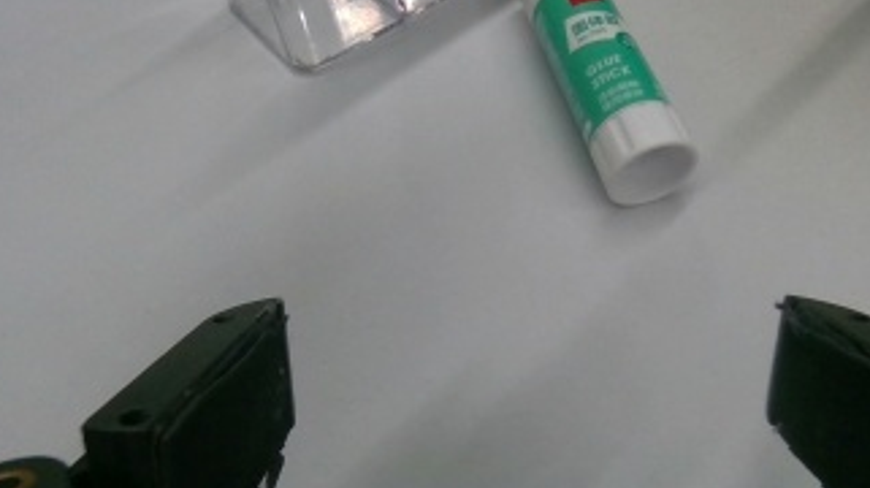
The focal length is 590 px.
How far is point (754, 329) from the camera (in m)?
0.15
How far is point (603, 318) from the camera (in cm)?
15.0
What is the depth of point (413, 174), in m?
0.18
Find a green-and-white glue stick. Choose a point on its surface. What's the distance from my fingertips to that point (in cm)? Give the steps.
Where the fingertips would meet: pixel (520, 332), depth ≈ 11.4 cm
Green-and-white glue stick: pixel (608, 82), depth ≈ 15.9 cm
Ahead = object depth − fingertip depth = 15.9 − 11.4 = 4.5 cm
Right of the fingertips ≈ 2.8 cm
Down from the fingertips ≈ -6.4 cm
Total distance = √(ahead² + right² + down²) = √(4.5² + 2.8² + (-6.4)²) = 8.3 cm
